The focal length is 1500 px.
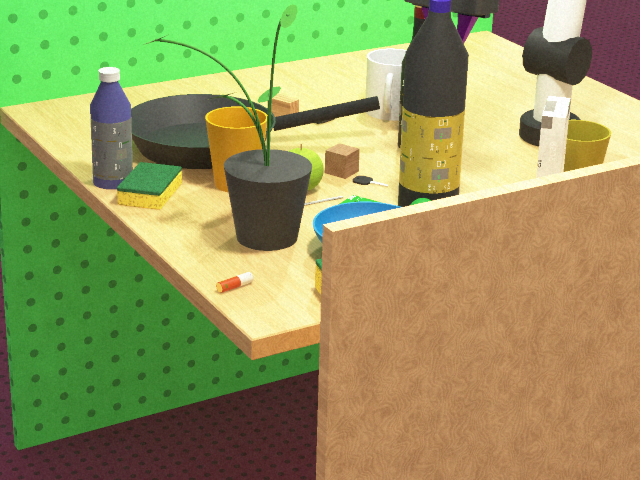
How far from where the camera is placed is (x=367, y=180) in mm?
2264

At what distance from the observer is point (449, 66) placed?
2054mm

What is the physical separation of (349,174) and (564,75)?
14.96 inches

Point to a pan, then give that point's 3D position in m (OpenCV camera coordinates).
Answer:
[190,127], at (-0.211, -0.183, 2.445)

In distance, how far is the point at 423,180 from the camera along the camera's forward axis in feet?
6.972

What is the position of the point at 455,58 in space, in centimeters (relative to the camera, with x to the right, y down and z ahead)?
(18.5, -24.8, 205.6)

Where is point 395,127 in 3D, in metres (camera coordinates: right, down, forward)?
(0.124, -0.185, 2.479)

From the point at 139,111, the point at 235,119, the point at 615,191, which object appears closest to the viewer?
the point at 615,191

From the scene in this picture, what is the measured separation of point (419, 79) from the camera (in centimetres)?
206.8

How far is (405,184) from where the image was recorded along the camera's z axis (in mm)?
2146

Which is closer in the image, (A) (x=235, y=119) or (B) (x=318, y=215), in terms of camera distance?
(B) (x=318, y=215)

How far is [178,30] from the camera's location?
103.69 inches

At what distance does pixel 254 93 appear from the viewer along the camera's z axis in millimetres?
2613

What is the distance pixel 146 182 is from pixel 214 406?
0.887 meters

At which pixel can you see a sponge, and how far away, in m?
[149, 185], 2.162 m

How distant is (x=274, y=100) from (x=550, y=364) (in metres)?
0.861

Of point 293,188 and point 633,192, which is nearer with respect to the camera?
point 633,192

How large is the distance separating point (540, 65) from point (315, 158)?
42.6 cm

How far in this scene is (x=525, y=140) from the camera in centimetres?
242.8
